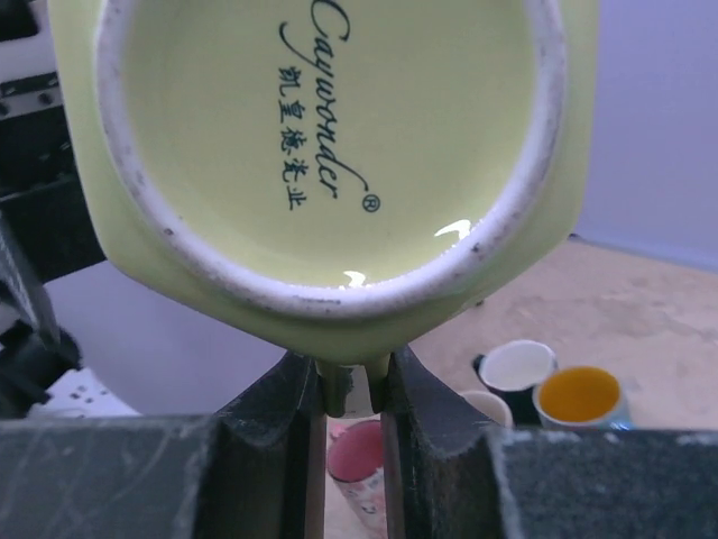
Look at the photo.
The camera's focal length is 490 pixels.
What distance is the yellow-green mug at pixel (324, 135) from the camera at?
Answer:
2.9 inches.
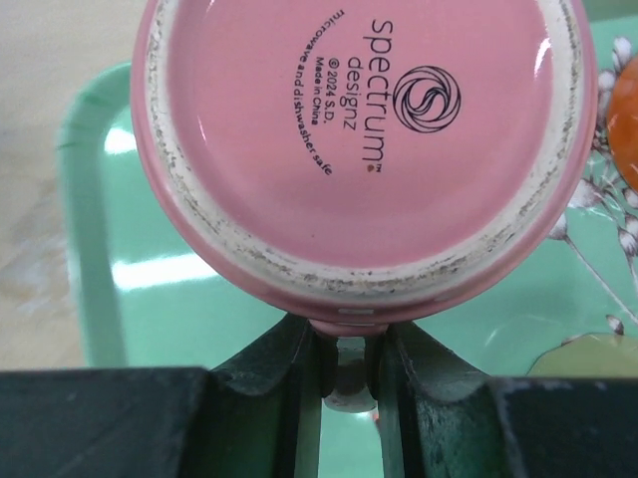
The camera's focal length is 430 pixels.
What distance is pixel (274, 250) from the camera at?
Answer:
3.2 inches.
